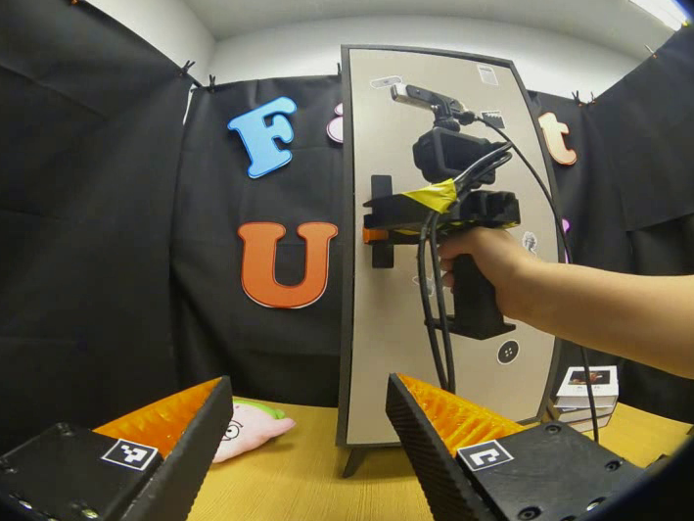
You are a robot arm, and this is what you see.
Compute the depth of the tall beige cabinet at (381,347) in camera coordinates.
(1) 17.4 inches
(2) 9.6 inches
1
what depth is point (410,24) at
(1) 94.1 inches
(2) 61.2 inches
2
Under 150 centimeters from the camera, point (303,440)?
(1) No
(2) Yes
2
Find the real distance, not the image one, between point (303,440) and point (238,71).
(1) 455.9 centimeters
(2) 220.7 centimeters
2
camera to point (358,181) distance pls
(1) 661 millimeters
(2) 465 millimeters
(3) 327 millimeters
2
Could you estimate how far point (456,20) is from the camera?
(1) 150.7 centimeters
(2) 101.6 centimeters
1
